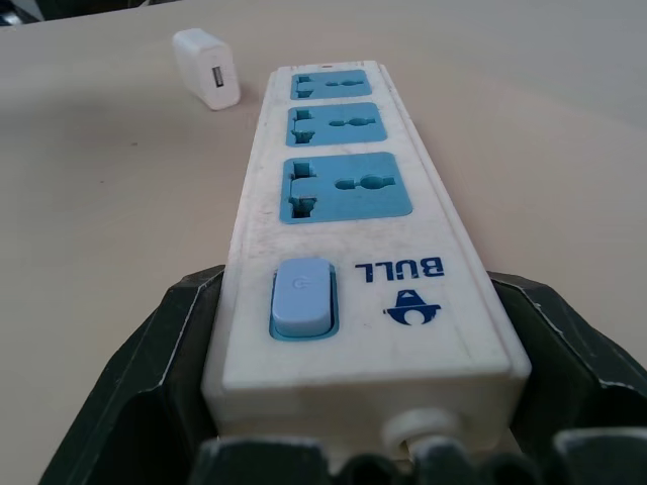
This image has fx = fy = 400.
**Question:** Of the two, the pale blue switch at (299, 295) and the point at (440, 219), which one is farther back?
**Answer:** The point at (440, 219)

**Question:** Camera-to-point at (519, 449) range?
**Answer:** 66 mm

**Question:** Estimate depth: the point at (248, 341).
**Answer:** 70 mm

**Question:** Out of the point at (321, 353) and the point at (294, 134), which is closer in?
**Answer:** The point at (321, 353)

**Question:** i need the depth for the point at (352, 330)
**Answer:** 71 mm

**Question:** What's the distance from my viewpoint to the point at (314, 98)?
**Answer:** 157 mm

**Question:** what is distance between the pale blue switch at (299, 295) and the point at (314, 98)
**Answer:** 107 mm

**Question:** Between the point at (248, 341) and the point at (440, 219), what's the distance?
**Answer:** 52 mm

